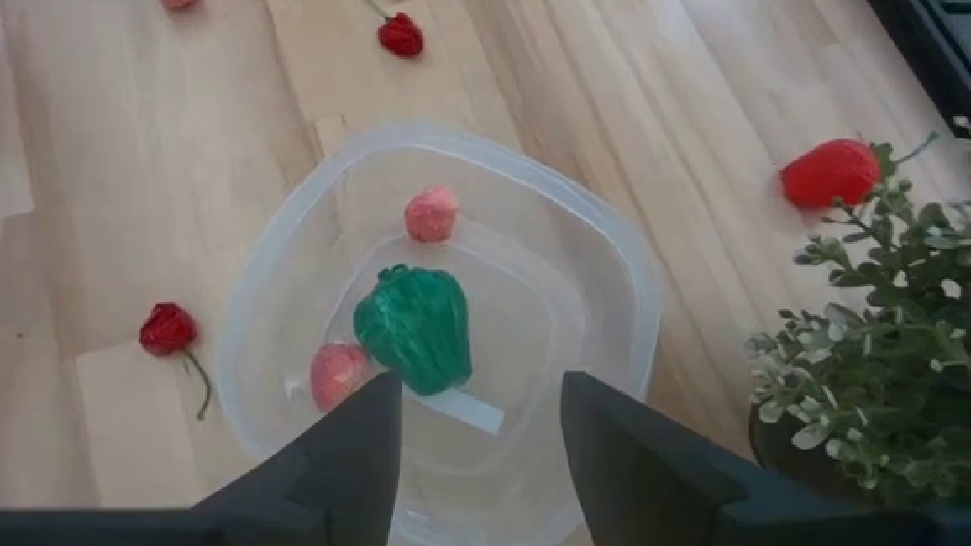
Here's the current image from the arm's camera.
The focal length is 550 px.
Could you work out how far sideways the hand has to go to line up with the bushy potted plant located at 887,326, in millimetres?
My estimate is 122 millimetres right.

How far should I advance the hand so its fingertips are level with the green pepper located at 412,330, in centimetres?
Looks like 10.6 centimetres.

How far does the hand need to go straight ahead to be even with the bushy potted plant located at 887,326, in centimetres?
Approx. 5.1 centimetres.

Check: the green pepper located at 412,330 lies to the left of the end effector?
yes

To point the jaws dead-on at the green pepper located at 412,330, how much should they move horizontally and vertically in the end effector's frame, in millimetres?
Shift 21 millimetres left and 35 millimetres down.

